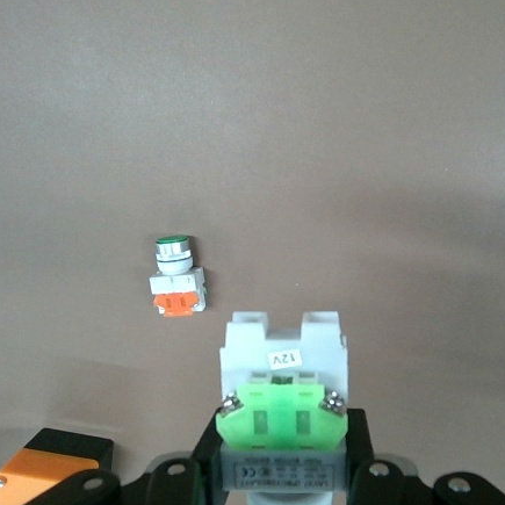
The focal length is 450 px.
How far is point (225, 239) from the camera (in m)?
0.38
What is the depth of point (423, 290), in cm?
38.9
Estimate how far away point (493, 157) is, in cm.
35.9
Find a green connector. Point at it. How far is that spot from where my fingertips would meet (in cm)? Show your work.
Where the fingertips would meet: at (288, 448), depth ≈ 16.4 cm
Green connector: at (279, 416), depth ≈ 13.1 cm
Forward = object depth − fingertip depth = 13.1 − 16.4 = -3.3 cm
Right of the fingertips ≈ -0.1 cm
Down from the fingertips ≈ -2.2 cm
Straight-line distance = √(forward² + right² + down²) = √((-3.3)² + (-0.1)² + (-2.2)²) = 4.0 cm
